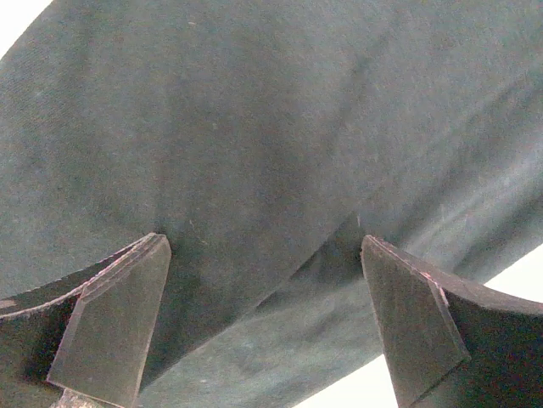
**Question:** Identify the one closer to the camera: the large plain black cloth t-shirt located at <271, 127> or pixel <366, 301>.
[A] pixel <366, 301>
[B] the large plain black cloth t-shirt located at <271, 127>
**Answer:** B

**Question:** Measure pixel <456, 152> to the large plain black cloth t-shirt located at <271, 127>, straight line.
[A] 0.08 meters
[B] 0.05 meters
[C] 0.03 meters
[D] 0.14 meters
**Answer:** A

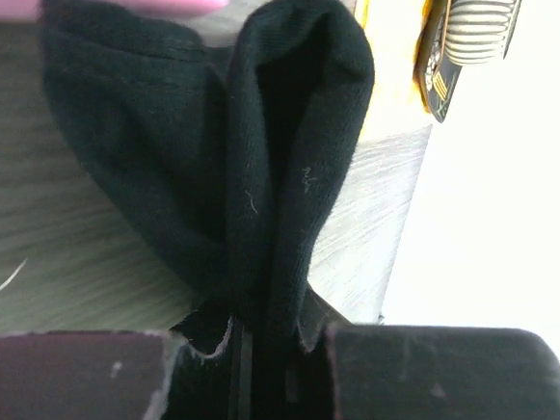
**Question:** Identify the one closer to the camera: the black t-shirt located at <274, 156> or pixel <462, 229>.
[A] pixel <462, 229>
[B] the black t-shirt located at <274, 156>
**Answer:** B

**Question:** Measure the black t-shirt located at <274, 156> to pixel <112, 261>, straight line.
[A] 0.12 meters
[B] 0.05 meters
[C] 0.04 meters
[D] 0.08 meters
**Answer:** A

